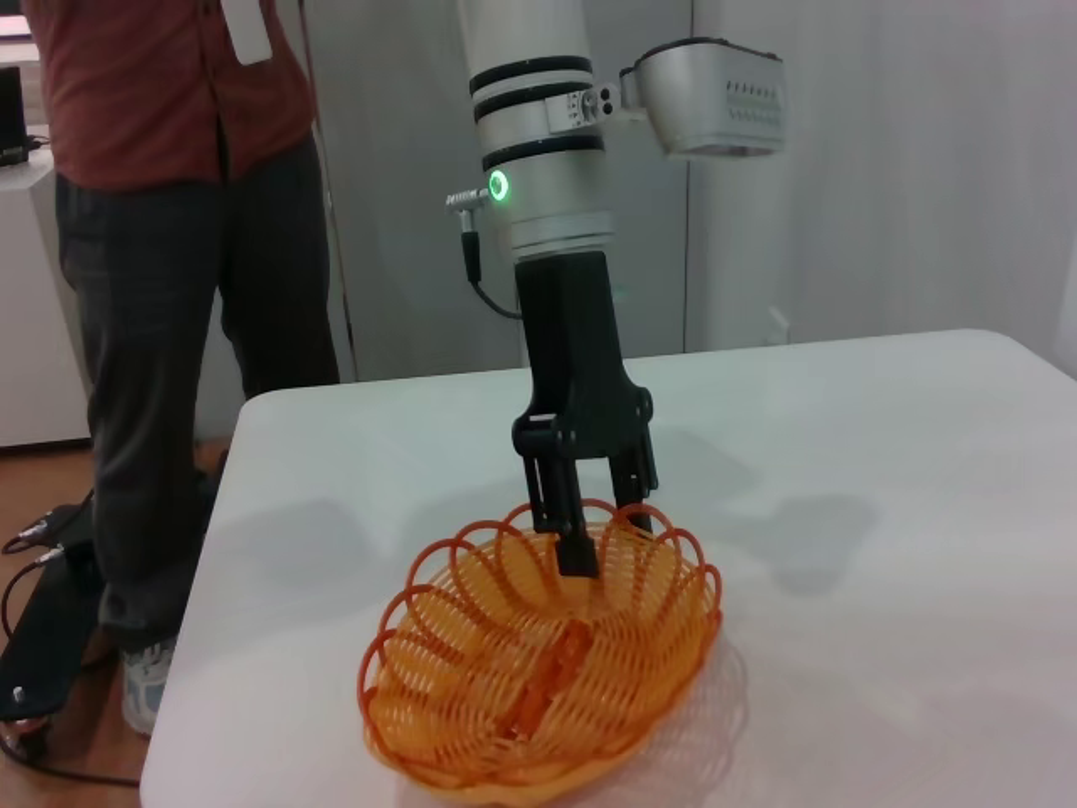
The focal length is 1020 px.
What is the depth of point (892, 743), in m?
0.43
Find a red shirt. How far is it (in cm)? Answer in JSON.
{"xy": [143, 74], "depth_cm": 103.7}
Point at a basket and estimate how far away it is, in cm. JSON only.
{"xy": [522, 680], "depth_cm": 43.0}
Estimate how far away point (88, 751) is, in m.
1.35
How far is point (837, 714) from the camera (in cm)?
44.8
